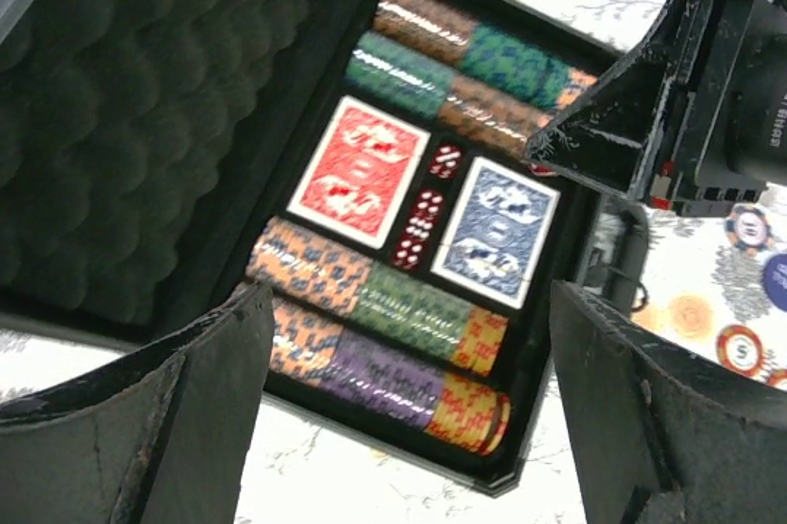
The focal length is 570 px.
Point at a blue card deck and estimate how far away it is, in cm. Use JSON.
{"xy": [504, 210], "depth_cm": 39.7}
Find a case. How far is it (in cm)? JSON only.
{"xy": [127, 137], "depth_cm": 22.8}
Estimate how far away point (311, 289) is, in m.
0.34
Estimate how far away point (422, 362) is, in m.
0.35
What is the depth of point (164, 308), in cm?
30.3
